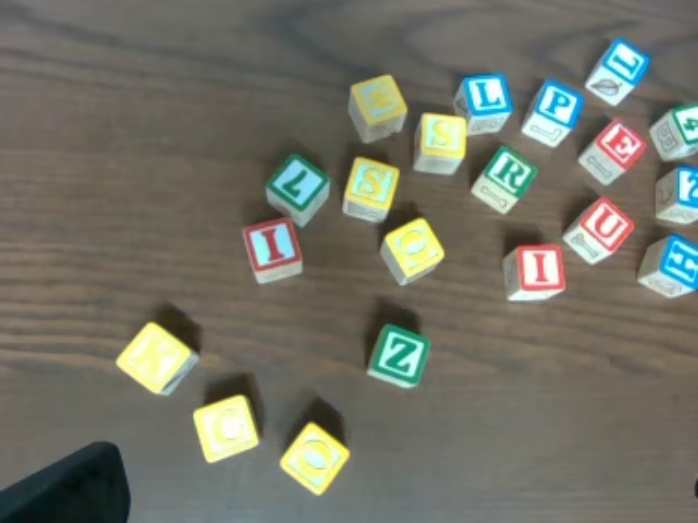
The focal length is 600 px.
In a swap of the blue-faced cube at x=483, y=104 and the block at x=315, y=457, is the blue-faced cube at x=483, y=104's trip across the image toward the left or right?
left
With a left-right mirroring error, which side of the gripper would the yellow wooden cube at x=225, y=424 show up on in the camera image, left or right?
right
If the left half of the photo were blacked out, could you still see the yellow wooden cube at x=225, y=424?
no
If I want a cropped picture showing the block at x=315, y=457 without the blue-faced cube at x=483, y=104, should I cut from the right or left side?
right
